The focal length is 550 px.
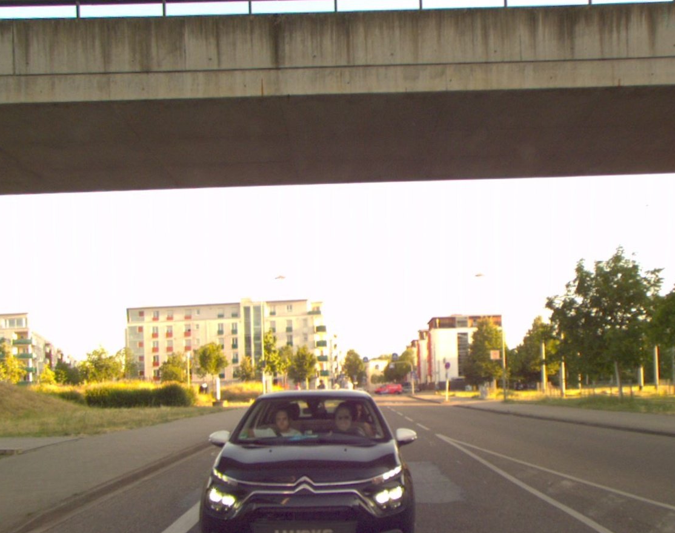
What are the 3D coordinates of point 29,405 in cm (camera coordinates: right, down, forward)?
(-1470, 670, 2627)

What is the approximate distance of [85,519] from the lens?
651 centimetres

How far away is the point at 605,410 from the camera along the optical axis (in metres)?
22.6

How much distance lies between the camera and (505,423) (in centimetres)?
1964

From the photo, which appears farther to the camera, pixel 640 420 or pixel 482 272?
pixel 482 272

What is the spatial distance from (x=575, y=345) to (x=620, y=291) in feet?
12.6

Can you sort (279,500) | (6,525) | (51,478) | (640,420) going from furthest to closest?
(640,420), (51,478), (6,525), (279,500)

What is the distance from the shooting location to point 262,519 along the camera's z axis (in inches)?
138

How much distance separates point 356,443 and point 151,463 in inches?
251

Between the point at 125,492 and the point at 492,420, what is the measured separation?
16729 mm

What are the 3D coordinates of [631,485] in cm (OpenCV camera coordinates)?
(450, 327, 771)

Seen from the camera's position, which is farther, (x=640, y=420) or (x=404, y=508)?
(x=640, y=420)

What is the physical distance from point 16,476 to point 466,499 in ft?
24.7

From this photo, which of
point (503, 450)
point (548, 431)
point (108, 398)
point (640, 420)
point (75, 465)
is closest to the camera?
point (75, 465)

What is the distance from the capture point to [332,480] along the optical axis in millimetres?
3876

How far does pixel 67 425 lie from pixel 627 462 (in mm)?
17351

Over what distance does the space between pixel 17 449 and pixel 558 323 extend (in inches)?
982

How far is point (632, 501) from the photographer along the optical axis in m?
6.72

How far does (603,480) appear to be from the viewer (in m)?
8.17

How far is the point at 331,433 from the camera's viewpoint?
5.58 metres

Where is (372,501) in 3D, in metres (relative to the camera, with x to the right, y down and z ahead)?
(0.26, 1.64, 3.64)

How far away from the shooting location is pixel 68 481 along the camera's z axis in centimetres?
852

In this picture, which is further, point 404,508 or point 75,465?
point 75,465
